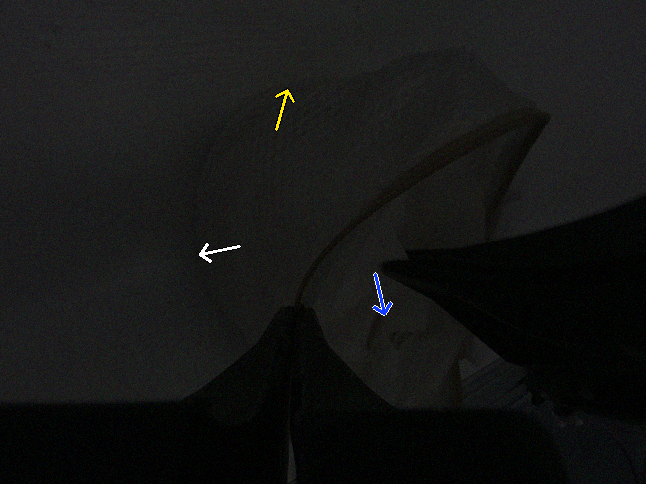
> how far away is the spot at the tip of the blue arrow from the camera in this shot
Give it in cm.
Around 22.7 centimeters.
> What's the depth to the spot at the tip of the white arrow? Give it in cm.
Around 22.3 centimeters.
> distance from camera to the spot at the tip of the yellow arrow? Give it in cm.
Around 22.7 centimeters.
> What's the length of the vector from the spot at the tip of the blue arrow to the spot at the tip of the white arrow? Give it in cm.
Around 10.3 centimeters.
